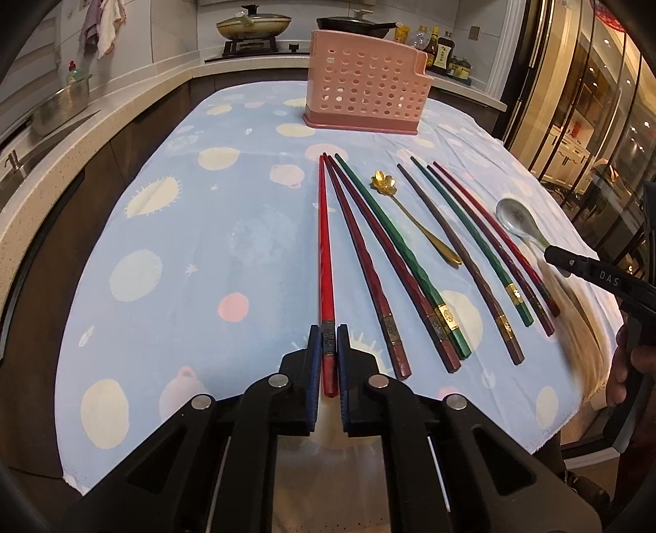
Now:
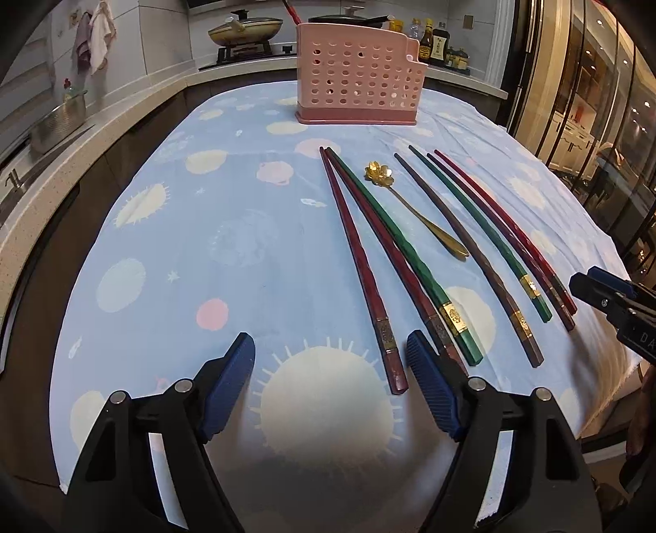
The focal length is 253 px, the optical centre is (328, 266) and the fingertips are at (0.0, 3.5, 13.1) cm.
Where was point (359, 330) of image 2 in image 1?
[367, 324]
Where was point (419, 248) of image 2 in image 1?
[418, 255]
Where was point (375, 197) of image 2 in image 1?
[380, 205]
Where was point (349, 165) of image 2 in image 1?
[356, 173]
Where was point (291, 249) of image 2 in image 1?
[304, 250]
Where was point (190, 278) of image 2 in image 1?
[208, 272]
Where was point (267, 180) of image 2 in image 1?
[280, 182]
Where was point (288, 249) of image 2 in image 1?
[302, 250]
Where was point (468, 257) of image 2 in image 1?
[461, 265]
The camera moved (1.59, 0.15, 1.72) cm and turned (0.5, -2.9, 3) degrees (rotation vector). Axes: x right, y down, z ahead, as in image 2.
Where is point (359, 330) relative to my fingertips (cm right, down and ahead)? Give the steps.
Match in image 1: (367, 324)
Lens distortion: small
Corrected for the turn = (367, 324) rotated by (-0.5, 2.9, -3) degrees = (383, 324)
Shift in x = 383 - 359 = 24 px
Pixels from centre = 383 - 328 = 55 px
Depth = (focal length × move right - pixels from centre × move ahead) / shift = (253 × 1.59 - 55 × 1.72) / 24 = (402.27 - 94.6) / 24 = 307.67 / 24 = 12.8 cm
Right of the camera = (x - centre x) × depth / focal length = (359 - 328) × 12.8 / 253 = 1.6 cm
Down from the camera = (y - centre y) × depth / focal length = (330 - 266) × 12.8 / 253 = 3.2 cm
From the fingertips = (right, down, depth) - fingertips = (1.6, 3.2, 12.8) - (0.0, 3.5, 13.1) = (1.6, -0.3, -0.3) cm
Between the fingers? yes
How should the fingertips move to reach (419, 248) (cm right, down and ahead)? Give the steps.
Match in image 1: (418, 255)
Lens distortion: small
Corrected for the turn = (418, 255) rotated by (-0.5, 2.9, -3) degrees = (432, 252)
Shift in x = 432 - 419 = 13 px
Pixels from centre = 432 - 328 = 104 px
Depth = (focal length × move right - pixels from centre × move ahead) / shift = (253 × 1.59 - 104 × 1.72) / 13 = (402.27 - 178.88) / 13 = 223.39 / 13 = 17.2 cm
Right of the camera ≈ 6.5 cm
Down from the camera ≈ -1.3 cm
From the fingertips = (right, down, depth) - fingertips = (6.5, -1.3, 17.2) - (0.0, 3.5, 13.1) = (6.5, -4.8, 4.1) cm
Between the fingers? no
